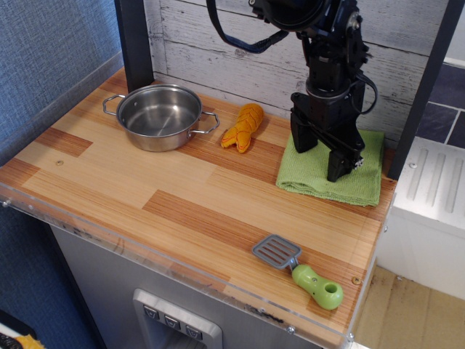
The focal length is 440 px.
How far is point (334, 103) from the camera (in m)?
0.409
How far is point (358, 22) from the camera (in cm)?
35.6
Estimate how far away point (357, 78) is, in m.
0.409
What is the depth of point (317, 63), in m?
0.386
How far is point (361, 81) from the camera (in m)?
0.411
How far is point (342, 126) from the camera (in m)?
0.430
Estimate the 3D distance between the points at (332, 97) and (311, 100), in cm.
3.3
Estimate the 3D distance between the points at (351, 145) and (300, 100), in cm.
8.2
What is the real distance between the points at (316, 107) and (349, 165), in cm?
6.6
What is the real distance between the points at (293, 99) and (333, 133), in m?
0.066
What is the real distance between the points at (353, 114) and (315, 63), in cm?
7.7
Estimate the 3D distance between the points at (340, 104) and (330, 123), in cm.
2.1
